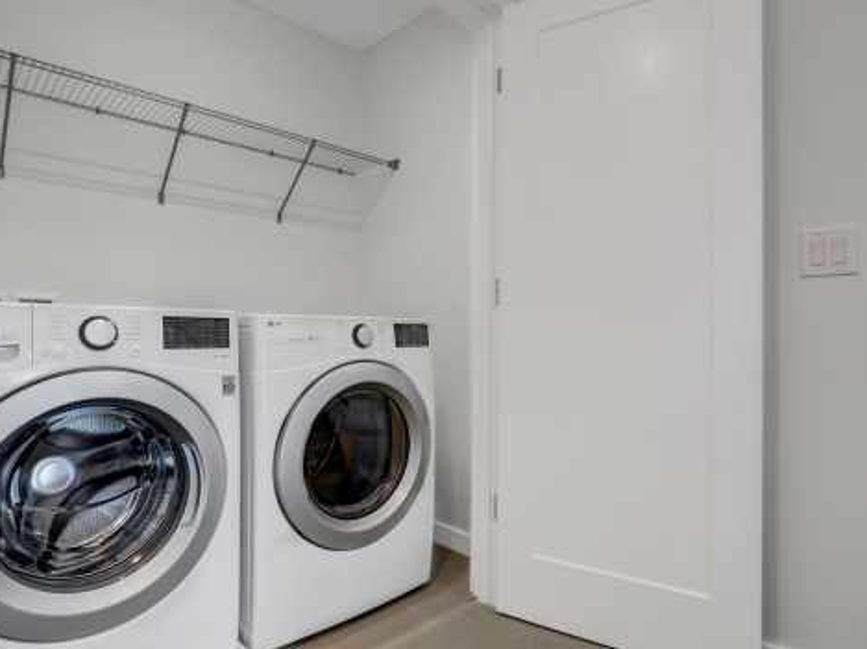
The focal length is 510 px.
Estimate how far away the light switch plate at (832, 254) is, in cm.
123.4
